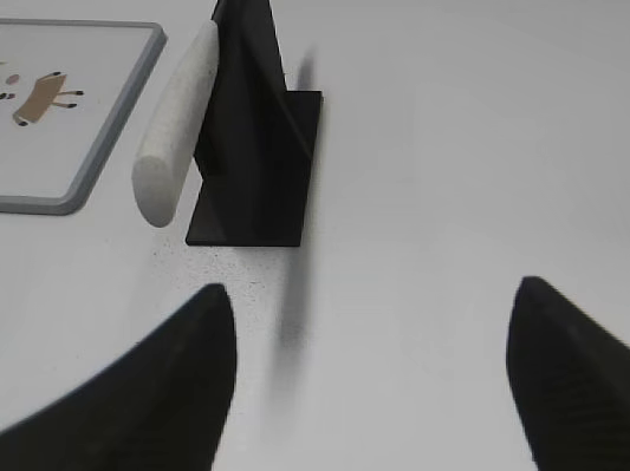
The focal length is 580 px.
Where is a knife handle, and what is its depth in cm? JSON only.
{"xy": [175, 120], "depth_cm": 26.8}
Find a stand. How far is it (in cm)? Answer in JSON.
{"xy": [254, 144], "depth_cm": 38.3}
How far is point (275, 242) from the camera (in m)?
0.396
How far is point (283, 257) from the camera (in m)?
0.391
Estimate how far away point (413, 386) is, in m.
0.335
